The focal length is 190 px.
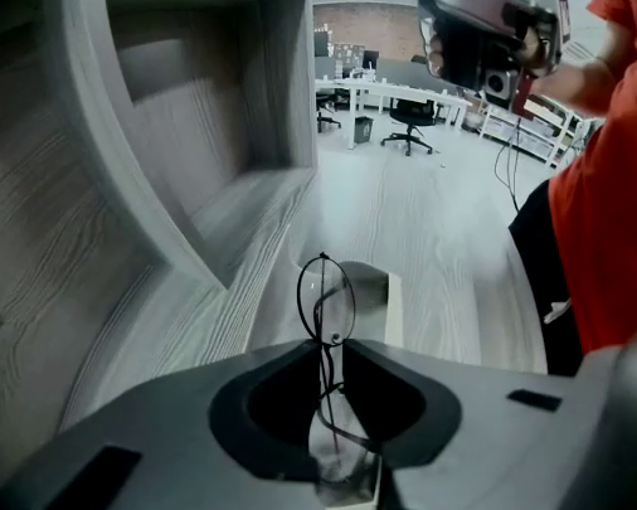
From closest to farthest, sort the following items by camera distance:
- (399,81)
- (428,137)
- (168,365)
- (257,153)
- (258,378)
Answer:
1. (258,378)
2. (168,365)
3. (257,153)
4. (399,81)
5. (428,137)

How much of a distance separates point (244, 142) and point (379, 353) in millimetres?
354

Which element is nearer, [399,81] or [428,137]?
[399,81]

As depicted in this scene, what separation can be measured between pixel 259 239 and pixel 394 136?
241.6cm

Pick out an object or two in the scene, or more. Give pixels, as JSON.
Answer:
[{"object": "open white glasses case", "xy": [373, 294]}]

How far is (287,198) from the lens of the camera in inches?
9.88

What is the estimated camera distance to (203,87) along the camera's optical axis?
0.601ft

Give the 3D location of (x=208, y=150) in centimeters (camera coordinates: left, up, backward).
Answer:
(16.1, 14.9, -23.1)

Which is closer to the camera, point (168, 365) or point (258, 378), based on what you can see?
point (258, 378)

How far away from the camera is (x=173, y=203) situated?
0.096 m

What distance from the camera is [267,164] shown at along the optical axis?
12.43 inches

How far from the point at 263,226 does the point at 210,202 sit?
106 millimetres

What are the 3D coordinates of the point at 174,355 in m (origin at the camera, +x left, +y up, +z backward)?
(0.119, -0.085, -0.127)

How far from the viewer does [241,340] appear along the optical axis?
0.139m

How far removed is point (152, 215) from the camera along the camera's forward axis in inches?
4.06

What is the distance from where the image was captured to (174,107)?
162 mm

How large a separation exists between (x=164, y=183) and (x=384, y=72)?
2.445 metres

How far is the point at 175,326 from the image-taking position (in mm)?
142
